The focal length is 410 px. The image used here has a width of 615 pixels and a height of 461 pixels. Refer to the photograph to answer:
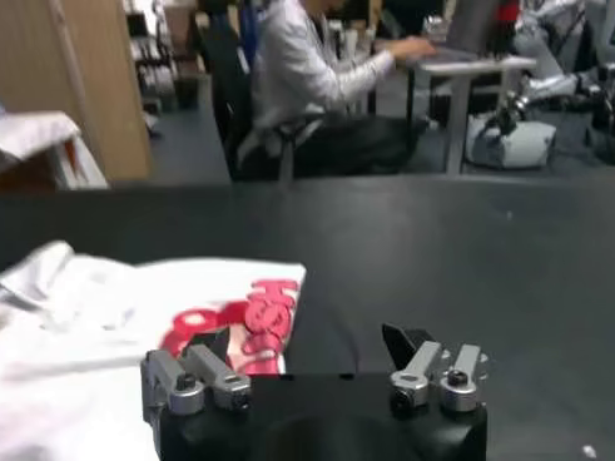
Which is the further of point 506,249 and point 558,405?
point 506,249

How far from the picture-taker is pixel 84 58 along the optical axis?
2.162 metres

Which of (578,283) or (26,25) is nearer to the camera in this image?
(578,283)

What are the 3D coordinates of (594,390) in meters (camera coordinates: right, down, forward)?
(0.235, 0.131, 0.344)

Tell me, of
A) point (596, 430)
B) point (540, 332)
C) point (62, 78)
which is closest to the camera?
point (596, 430)

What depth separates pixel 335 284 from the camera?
544mm

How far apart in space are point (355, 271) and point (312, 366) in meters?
0.195

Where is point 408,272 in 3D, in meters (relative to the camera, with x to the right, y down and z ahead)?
(0.134, 0.056, 0.555)

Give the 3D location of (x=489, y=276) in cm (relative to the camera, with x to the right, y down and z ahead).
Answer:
(22.6, 5.7, 52.4)

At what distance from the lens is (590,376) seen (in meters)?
0.357

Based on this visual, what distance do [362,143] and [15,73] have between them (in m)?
1.734

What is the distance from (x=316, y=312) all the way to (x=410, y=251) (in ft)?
0.632

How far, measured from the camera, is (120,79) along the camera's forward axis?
91.05 inches

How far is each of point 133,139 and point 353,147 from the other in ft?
5.086

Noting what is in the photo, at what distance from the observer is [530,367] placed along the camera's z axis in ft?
1.229

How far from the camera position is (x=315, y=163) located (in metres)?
1.517

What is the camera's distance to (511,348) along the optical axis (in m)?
0.400

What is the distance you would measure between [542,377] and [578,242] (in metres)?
0.290

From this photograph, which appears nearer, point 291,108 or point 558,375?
point 558,375

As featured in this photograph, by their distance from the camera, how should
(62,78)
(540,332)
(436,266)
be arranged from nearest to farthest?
(540,332), (436,266), (62,78)

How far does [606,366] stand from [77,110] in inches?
93.73

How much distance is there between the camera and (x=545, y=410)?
33.0cm

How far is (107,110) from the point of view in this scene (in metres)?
2.292
